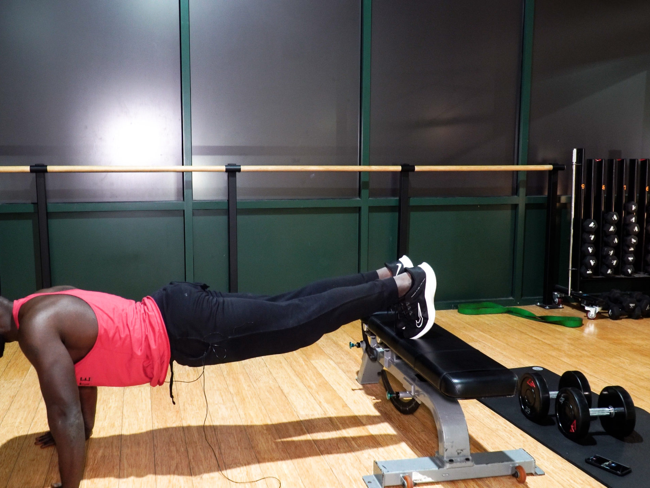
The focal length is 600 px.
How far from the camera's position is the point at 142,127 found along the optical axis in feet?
11.9

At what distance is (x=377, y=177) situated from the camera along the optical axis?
159 inches

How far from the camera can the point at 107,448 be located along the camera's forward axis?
208cm

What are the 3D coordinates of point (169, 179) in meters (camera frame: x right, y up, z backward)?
(-0.98, 0.40, -3.69)

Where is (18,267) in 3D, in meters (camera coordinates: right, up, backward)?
(-1.83, -0.14, -3.49)

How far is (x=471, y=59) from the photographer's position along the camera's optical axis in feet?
13.6

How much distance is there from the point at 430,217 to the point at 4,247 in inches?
107

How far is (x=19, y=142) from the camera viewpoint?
11.4 feet

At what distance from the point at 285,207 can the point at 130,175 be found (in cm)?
98

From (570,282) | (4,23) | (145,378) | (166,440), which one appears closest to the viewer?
(145,378)

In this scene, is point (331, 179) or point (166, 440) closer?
point (166, 440)

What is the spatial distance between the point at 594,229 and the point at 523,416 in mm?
2159

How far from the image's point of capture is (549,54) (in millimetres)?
4256

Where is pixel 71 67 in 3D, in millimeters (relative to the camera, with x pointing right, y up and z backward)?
(-1505, 1048, -3479)

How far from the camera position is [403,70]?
4.02 meters

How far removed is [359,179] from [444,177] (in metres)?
0.62

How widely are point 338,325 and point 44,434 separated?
114 cm

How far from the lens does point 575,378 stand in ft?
7.25

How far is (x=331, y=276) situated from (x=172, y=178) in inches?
49.2

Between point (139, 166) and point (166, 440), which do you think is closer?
point (166, 440)

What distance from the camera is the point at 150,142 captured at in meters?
3.65

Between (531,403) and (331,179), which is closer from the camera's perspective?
(531,403)

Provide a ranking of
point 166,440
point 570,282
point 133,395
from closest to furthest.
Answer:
point 166,440 < point 133,395 < point 570,282
